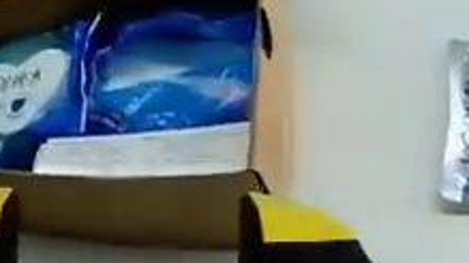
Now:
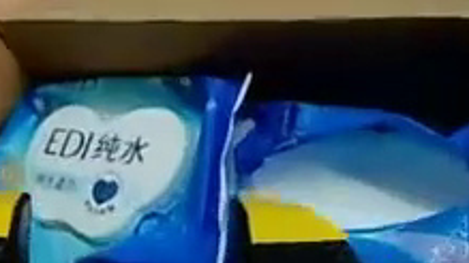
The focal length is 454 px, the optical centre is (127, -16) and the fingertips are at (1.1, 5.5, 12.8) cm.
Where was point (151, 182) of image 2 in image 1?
[46, 90]
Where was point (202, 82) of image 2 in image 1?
[72, 24]
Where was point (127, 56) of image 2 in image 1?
[28, 22]
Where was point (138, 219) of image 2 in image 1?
[39, 113]
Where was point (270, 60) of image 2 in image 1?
[114, 4]
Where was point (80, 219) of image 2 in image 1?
[4, 125]
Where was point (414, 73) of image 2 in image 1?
out of view
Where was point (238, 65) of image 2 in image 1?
[94, 10]
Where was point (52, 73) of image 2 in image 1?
out of view
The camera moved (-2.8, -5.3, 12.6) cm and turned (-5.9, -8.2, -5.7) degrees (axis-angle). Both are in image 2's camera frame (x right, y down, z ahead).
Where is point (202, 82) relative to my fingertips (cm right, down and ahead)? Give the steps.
In image 1: (72, 24)
Lens distortion: small
Corrected for the turn = (72, 24) rotated by (5.9, 8.2, 5.7) degrees = (136, -25)
Shift in y = -25 - 82 = -107 px
Pixels from centre = -25 - (-16) = -9 px
Depth = (focal length * move down - pixels from centre * move ahead) / shift = (454 * (-5.3) - (-9) * 12.6) / (-107) = (-2406.2 - (-113.4)) / (-107) = -2292.8 / (-107) = 21.4 cm
Right of the camera ~ 3.6 cm
Down from the camera ~ 4.8 cm
From the fingertips = (right, down, depth) - fingertips = (3.6, 4.8, 21.4) - (1.1, 5.5, 12.8) = (2.5, -0.7, 8.6) cm
If I closed now, would that point be between the fingertips? no
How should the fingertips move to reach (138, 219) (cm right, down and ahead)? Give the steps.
In image 1: (39, 113)
Lens distortion: too large to triangulate
Estimated depth ~ 18.1 cm
Right of the camera ~ 0.5 cm
Down from the camera ~ 10.3 cm
From the fingertips = (right, down, depth) - fingertips = (0.5, 10.3, 18.1) - (1.1, 5.5, 12.8) = (-0.6, 4.8, 5.3) cm
If I closed now, would that point be between the fingertips? no
